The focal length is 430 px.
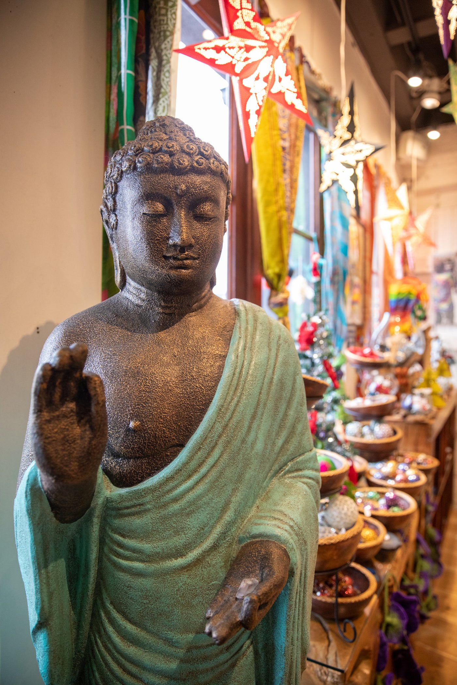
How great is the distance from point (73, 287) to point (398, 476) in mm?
2015

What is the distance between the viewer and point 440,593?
2.68 m

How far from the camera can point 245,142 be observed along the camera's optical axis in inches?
50.3

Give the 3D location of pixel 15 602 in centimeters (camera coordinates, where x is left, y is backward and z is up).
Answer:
(55, -110, -67)

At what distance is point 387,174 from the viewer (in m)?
5.31

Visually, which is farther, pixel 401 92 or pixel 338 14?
pixel 401 92

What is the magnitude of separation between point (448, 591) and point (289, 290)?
2.16 meters

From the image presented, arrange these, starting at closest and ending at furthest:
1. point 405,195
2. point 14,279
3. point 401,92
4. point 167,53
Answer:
point 14,279 → point 167,53 → point 405,195 → point 401,92

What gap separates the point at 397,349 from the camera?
3521 mm

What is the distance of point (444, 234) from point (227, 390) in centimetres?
591

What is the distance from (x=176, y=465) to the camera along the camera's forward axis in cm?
73

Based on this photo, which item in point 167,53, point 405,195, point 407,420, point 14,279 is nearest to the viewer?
point 14,279

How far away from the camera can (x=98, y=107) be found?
1.33 metres

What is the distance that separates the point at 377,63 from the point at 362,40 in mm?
532

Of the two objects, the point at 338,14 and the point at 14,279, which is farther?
the point at 338,14

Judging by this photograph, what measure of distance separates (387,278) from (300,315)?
2.86 metres

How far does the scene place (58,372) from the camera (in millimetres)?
595

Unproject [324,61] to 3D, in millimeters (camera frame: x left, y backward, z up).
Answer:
(-703, -3111, 2048)

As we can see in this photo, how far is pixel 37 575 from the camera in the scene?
700mm

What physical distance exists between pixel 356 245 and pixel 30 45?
3374mm

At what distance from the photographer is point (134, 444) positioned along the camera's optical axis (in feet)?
2.51

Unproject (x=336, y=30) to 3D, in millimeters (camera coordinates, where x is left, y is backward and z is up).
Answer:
(-840, -3311, 2420)

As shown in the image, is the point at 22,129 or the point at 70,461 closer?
the point at 70,461
